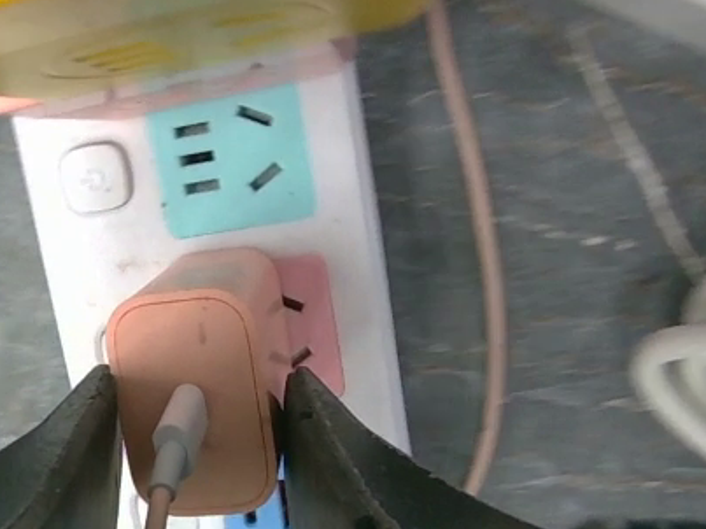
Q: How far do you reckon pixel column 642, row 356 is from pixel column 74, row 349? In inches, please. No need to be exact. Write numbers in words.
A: five inches
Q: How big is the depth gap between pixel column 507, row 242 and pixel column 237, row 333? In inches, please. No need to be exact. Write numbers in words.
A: three inches
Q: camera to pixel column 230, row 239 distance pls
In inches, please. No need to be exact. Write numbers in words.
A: seven inches
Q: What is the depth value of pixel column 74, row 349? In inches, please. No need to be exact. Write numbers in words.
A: seven inches
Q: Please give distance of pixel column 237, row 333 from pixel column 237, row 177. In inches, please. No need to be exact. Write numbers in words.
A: two inches
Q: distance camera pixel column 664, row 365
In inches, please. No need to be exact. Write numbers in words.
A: seven inches
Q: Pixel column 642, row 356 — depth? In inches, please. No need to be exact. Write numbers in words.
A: seven inches
